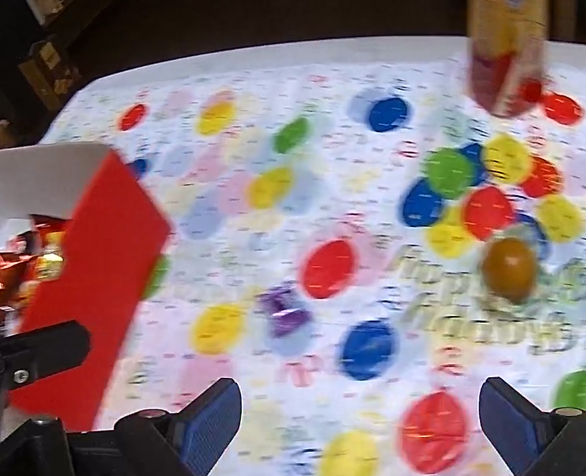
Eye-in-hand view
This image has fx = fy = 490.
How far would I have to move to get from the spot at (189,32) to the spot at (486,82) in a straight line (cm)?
About 218.7 centimeters.
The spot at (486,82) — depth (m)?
About 0.401 meters.
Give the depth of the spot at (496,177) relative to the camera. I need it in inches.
About 15.0 inches.
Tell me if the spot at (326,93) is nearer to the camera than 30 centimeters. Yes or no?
No.
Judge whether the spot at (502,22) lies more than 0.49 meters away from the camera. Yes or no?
No.
